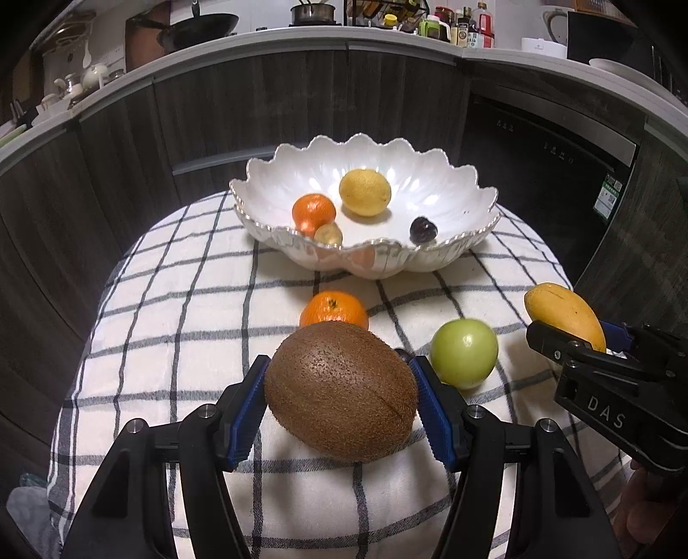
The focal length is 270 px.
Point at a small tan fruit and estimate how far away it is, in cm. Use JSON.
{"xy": [328, 234], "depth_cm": 24.3}
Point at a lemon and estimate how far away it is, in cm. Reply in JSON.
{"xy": [364, 191], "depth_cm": 26.6}
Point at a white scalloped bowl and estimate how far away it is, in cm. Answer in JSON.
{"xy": [455, 189], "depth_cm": 29.8}
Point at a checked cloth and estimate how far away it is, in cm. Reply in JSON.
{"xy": [180, 301], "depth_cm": 22.0}
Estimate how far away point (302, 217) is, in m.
0.257
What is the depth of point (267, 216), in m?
0.275
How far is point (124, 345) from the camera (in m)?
0.180
